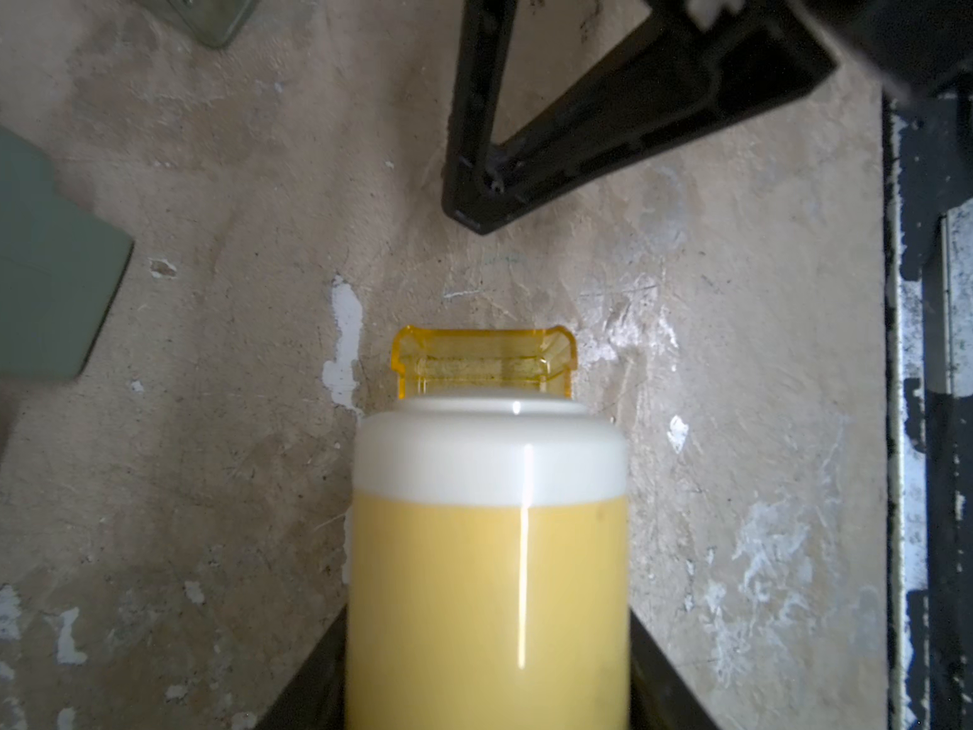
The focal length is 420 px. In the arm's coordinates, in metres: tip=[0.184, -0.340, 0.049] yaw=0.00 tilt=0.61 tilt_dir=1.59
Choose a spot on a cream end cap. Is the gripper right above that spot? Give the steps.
Cream end cap: pixel (489, 589)
Going straight down, the gripper lands at: (492, 557)
Offset right in the image ≈ 0.000 m
Offset up in the image ≈ 0.016 m (measured parallel to the ground, though from here the point appears below the landing spot)
Image right, in the arm's axes = (cos(yaw), sin(yaw)) = (cos(0.00), sin(0.00)) = (1.000, 0.000)
Image up, in the arm's axes = (-sin(yaw), cos(yaw)) = (0.000, 1.000)
Move = offset right * image right + offset up * image up = 0.000 * (1.000, 0.000) + 0.016 * (0.000, 1.000) = (0.000, 0.016) m
New position = tip + move = (0.184, -0.340) + (0.000, 0.016) = (0.184, -0.324) m
Length of the move = sqrt(0.000^2 + 0.016^2) = 0.016 m
Lined up (within 0.02 m)? 0.016 < 0.02, so yes
